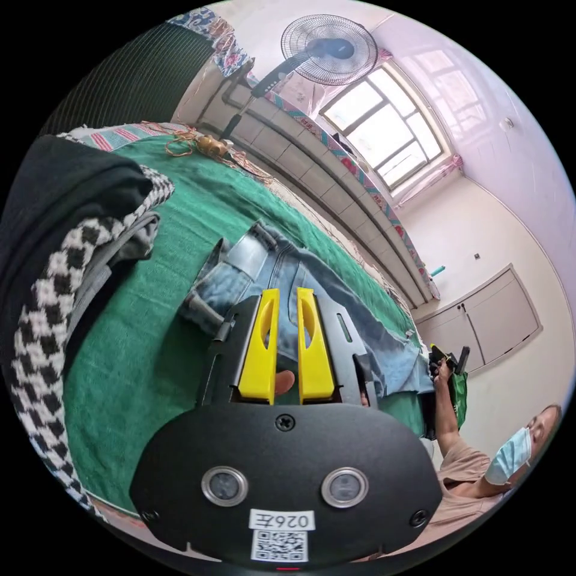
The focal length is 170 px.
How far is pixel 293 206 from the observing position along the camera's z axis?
2.120 feet

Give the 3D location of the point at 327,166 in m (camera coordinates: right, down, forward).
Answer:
(0.310, -0.967, 1.130)

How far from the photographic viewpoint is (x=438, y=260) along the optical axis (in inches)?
89.43

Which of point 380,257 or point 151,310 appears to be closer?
point 151,310

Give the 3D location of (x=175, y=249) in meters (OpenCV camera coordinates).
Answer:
(-0.181, -0.063, 0.233)

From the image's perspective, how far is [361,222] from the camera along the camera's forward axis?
1.493 metres

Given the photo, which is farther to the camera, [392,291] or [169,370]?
[392,291]

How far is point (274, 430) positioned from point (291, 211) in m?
0.599

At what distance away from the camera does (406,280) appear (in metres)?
2.006

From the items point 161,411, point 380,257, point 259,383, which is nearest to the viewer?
point 259,383

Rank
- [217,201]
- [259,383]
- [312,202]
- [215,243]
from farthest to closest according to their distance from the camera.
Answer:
[312,202] > [217,201] > [215,243] > [259,383]

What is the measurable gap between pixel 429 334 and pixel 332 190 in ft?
8.432

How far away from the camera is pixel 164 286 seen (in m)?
0.196

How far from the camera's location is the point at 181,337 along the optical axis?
18.2 centimetres

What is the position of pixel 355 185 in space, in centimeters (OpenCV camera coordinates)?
(57.0, -87.5, 121.9)

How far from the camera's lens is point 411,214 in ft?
10.076

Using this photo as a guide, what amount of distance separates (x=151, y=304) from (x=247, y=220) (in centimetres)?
30.7

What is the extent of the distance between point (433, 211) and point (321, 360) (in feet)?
14.123

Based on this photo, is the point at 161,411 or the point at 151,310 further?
the point at 151,310

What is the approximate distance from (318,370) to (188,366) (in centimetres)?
17.8

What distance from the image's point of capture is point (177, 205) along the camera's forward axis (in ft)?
0.899

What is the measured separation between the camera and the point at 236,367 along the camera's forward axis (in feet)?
0.226

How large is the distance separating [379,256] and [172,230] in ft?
6.508
